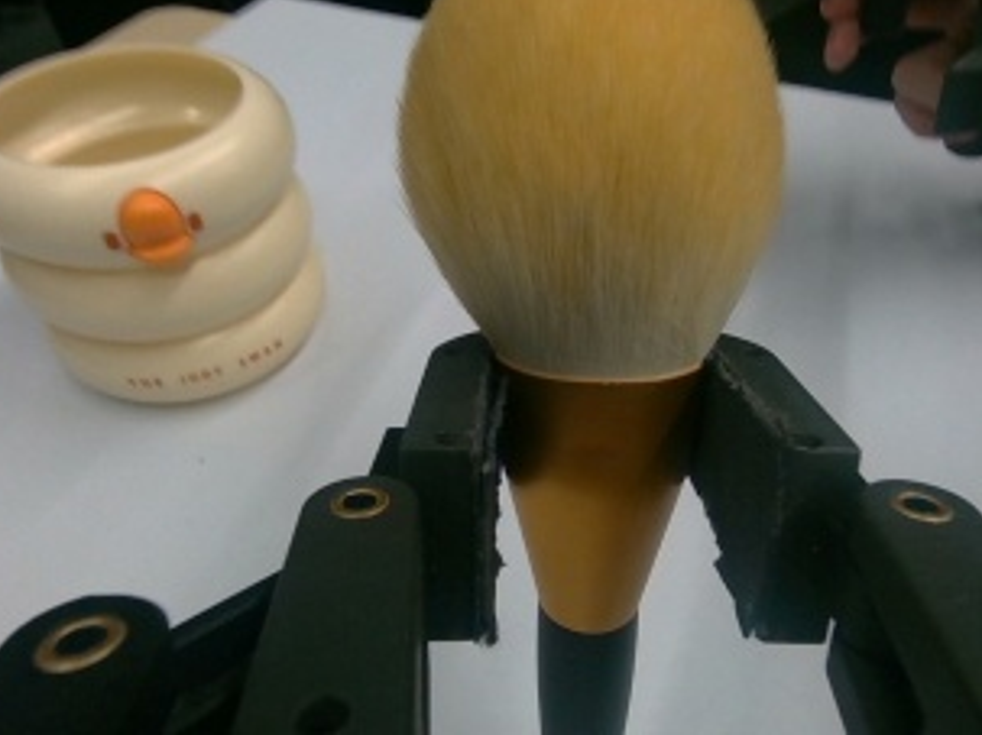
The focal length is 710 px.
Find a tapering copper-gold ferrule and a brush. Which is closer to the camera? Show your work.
Tapering copper-gold ferrule: pixel (594, 448), depth ≈ 9.2 cm
Brush: pixel (588, 131), depth ≈ 7.1 cm
Compare the depths: 7.1 < 9.2
Answer: brush
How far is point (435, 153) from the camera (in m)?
0.079
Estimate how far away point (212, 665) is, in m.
0.061
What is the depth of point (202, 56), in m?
0.247
